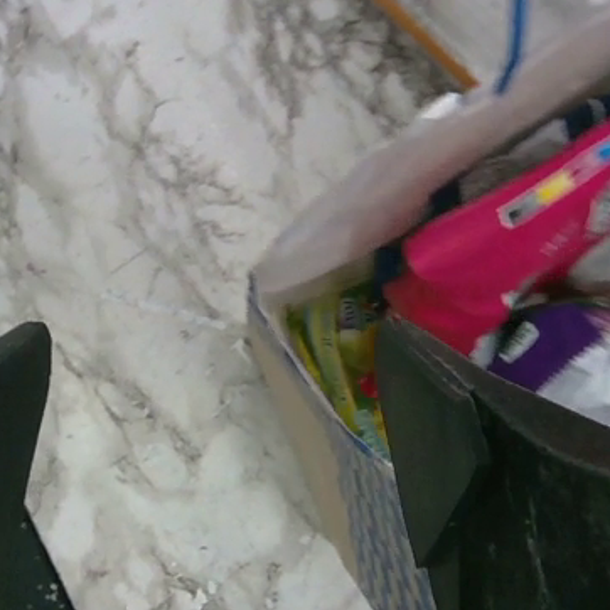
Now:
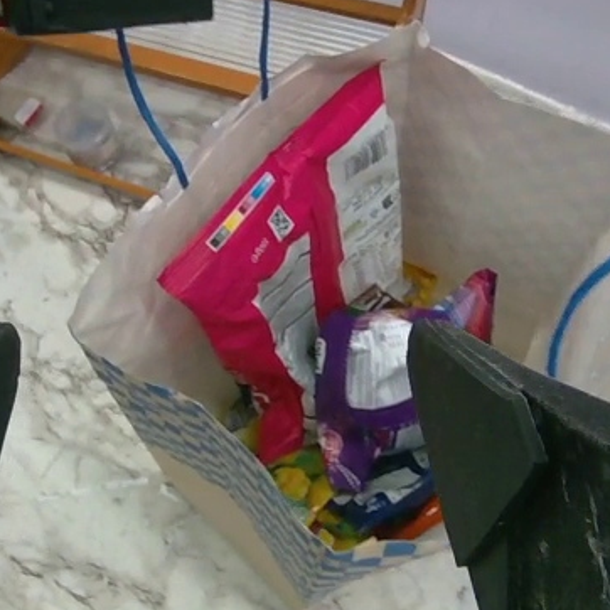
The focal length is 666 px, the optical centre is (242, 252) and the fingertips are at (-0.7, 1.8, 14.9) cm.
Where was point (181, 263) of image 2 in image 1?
[446, 227]
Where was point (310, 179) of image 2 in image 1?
out of view
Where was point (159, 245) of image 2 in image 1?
[415, 162]
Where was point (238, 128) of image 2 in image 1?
out of view
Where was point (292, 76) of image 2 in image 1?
out of view
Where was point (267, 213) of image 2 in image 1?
[600, 185]
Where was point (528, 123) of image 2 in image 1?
out of view
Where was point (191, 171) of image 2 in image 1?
[521, 68]
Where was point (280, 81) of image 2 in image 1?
out of view
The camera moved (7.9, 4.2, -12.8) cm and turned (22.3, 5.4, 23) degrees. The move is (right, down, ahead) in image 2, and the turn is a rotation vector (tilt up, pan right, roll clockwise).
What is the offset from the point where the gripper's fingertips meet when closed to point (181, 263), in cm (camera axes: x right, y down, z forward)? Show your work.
Match in image 1: (446, 227)
Lens distortion: small
Without the rotation = (446, 227) rotated by (-22.3, -5.4, -23) degrees = (413, 417)
Disparity in x = 413 − 181 = 232 px
Pixels from centre = 413 − 242 = 171 px
Depth = (focal length × move right − pixels from centre × move ahead) ÷ disparity = (666 × 7.9 − 171 × (-12.8)) ÷ 232 = (5261.4 − (-2188.8)) ÷ 232 = 7450.2 ÷ 232 = 32.1 cm
Right of the camera = (x − centre x) × depth ÷ focal length = (181 − 242) × 32.1 ÷ 666 = -2.9 cm
Down from the camera = (y − centre y) × depth ÷ focal length = (263 − 252) × 32.1 ÷ 666 = 0.5 cm
Offset = (right, down, depth) − fingertips = (-2.9, 0.5, 32.1) − (-0.7, 1.8, 14.9) = (-2.2, -1.3, 17.2) cm
Would closing now pinch that exact spot? no
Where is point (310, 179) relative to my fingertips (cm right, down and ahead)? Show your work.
Match in image 1: out of view, so can't triangulate
Estimated depth ≈ 36.6 cm
Right of the camera = (x − centre x) × depth ÷ focal length = (310 − 242) × 36.6 ÷ 666 = 3.7 cm
Down from the camera = (y − centre y) × depth ÷ focal length = (179 − 252) × 36.6 ÷ 666 = -4.0 cm
Offset = (right, down, depth) − fingertips = (3.7, -4.0, 36.6) − (-0.7, 1.8, 14.9) = (4.4, -5.8, 21.7) cm
Would closing now pinch that exact spot? no
